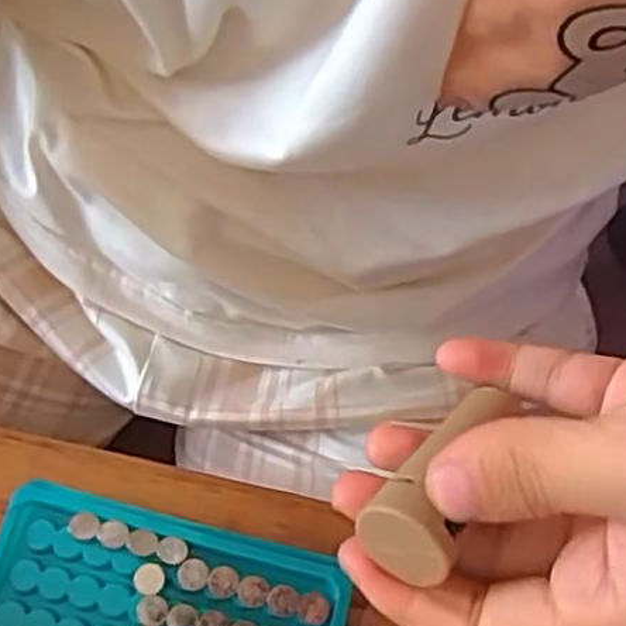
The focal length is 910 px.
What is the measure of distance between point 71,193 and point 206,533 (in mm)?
160

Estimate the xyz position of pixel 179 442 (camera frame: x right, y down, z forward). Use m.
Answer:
(-0.069, 0.067, 0.463)

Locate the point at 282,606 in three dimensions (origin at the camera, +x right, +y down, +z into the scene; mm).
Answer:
(-11, 107, 322)

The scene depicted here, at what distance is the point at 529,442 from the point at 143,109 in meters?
0.228

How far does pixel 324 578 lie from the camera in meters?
0.329

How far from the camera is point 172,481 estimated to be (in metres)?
0.362

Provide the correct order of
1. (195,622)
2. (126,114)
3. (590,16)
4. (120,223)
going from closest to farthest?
(590,16) → (195,622) → (126,114) → (120,223)

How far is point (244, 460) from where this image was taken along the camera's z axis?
0.415 meters

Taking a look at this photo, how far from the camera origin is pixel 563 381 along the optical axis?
0.710 ft

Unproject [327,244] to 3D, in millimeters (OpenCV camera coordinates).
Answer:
(6, -26, 353)

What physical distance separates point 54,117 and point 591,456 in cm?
28.3

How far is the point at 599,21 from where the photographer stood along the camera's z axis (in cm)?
21.8

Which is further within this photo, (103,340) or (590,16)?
(103,340)

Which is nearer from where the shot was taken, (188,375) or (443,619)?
(443,619)

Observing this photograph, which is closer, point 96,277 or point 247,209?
point 247,209

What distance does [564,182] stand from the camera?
33.3cm

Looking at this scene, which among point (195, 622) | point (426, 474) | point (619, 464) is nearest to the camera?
point (619, 464)

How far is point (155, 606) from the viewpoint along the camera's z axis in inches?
12.59

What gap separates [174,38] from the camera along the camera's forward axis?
306 millimetres

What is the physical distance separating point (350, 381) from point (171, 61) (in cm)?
15.4

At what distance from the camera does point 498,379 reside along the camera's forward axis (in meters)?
0.220

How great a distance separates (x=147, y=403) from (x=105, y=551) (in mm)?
81
